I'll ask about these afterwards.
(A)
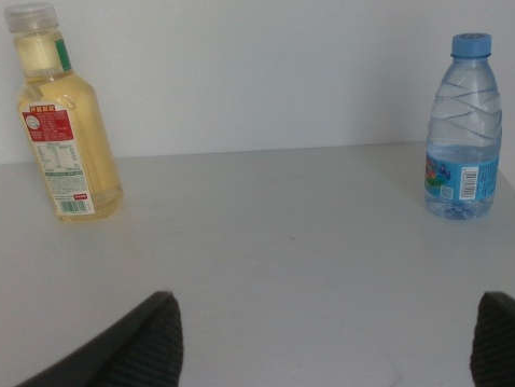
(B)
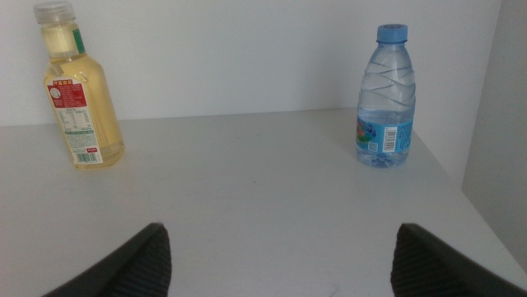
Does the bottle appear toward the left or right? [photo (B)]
left
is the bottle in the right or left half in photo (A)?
left
